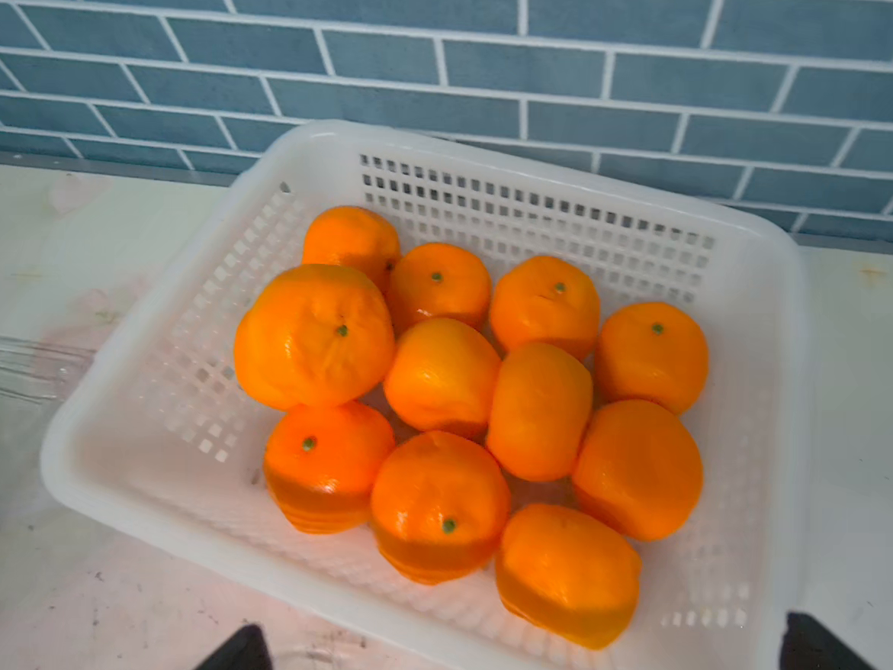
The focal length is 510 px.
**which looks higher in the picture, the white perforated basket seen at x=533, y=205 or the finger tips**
the white perforated basket seen at x=533, y=205

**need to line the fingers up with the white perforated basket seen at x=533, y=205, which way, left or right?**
right

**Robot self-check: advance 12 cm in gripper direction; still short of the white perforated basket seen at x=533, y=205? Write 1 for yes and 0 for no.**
1

